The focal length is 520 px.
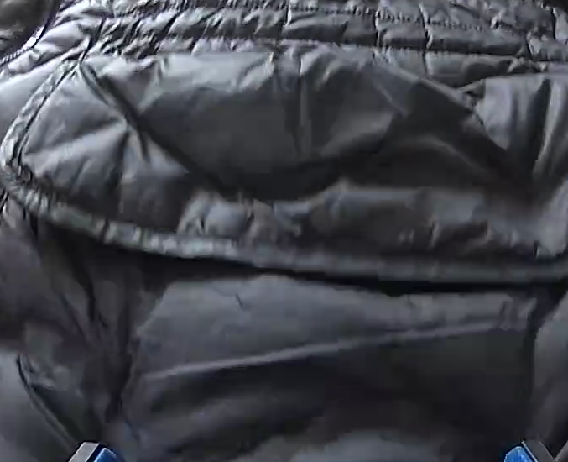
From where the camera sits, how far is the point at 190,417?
0.125m

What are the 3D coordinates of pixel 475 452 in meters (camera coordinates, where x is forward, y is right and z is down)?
(0.121, 0.050, 0.057)

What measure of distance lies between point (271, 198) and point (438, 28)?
0.394 ft

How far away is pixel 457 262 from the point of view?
138 millimetres

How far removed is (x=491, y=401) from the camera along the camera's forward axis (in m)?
0.125

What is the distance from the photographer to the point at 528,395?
0.126m

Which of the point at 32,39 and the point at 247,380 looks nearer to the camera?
the point at 247,380

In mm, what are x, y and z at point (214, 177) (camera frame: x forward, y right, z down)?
(150, -20, -16)

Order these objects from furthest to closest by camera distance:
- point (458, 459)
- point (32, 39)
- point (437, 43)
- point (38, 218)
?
1. point (32, 39)
2. point (437, 43)
3. point (38, 218)
4. point (458, 459)

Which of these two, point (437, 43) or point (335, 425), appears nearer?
point (335, 425)

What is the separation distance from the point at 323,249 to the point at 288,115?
0.135ft

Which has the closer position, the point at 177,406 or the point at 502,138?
the point at 177,406

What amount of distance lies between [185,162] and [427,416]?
99mm

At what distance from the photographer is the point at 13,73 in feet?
0.657

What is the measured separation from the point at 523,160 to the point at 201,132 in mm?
98

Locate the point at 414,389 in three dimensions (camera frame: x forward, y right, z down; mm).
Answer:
(126, 34, 40)

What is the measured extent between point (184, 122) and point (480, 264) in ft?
0.315

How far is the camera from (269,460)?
120mm

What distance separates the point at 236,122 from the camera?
15.2 cm

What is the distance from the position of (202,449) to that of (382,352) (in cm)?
5.3

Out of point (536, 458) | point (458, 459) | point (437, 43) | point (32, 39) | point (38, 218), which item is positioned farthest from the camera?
point (32, 39)

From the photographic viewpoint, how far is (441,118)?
0.150 metres

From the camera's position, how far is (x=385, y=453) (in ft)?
0.389
